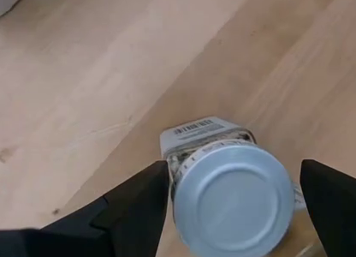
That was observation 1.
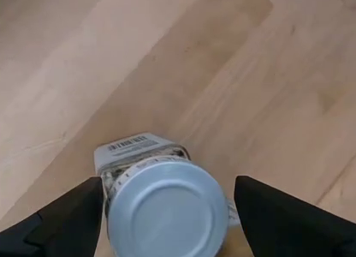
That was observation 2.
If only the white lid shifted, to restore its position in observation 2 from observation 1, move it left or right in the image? left
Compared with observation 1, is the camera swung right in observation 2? yes
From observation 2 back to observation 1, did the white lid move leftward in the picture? no
